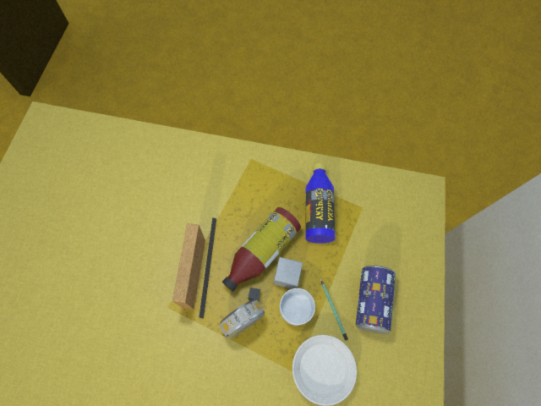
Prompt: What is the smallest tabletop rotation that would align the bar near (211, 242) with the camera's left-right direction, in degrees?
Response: 86°.

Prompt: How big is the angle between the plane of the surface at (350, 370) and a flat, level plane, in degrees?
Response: 57°.

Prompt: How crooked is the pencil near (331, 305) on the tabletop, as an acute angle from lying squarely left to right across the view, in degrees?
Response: 69°.

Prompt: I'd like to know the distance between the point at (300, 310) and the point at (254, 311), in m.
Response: 0.12 metres.

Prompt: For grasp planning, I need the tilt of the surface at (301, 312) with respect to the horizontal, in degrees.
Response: 0°.

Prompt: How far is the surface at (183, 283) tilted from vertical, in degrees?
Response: 89°.

